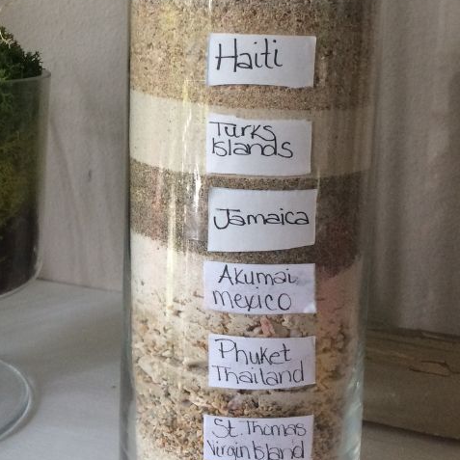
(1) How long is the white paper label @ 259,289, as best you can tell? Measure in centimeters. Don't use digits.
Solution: four centimetres
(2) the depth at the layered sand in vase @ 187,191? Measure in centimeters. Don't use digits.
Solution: thirty-nine centimetres
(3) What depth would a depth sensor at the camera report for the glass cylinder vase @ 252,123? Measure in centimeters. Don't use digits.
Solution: thirty-eight centimetres
